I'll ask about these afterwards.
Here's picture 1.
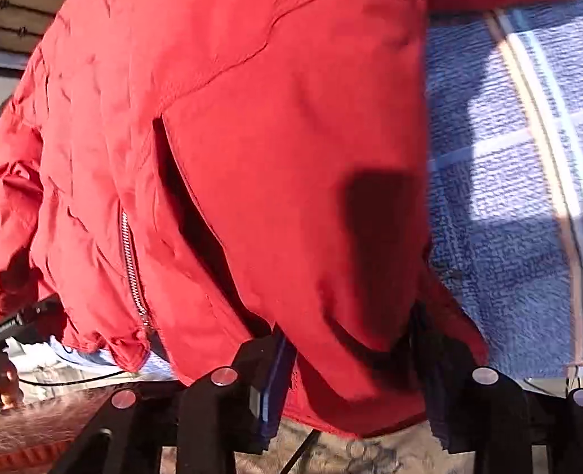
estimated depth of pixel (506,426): 5.5cm.
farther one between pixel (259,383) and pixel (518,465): Pixel (259,383).
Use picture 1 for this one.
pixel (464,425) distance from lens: 6.6cm.
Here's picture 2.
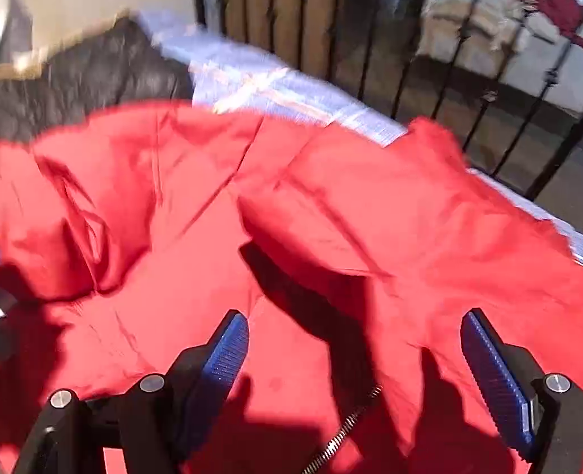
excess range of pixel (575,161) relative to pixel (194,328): 78.9cm.
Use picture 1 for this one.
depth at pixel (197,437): 6.5cm.
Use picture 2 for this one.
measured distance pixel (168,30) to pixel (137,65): 32.2cm.
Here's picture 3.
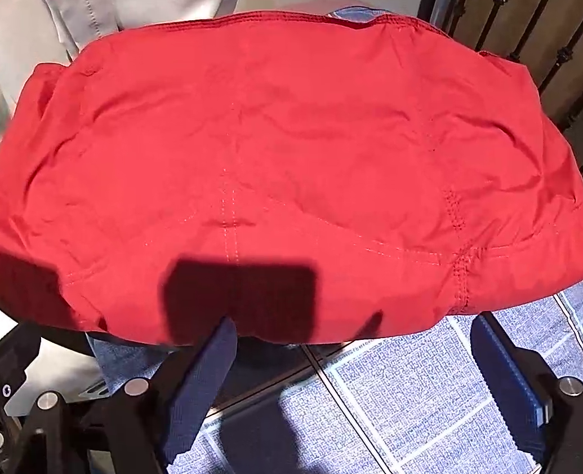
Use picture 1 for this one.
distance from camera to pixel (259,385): 8.3cm.
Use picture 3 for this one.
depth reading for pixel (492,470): 33.8cm.
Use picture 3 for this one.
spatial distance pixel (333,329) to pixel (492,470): 36.8cm.
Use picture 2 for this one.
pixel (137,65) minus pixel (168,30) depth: -23.2cm.
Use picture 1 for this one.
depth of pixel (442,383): 7.6cm.
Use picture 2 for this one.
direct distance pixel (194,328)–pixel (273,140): 18.3cm.
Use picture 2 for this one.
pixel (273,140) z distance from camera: 32.1cm.
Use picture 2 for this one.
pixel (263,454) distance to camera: 20.4cm.
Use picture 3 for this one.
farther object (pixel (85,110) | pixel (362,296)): Pixel (85,110).
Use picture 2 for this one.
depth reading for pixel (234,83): 49.0cm.
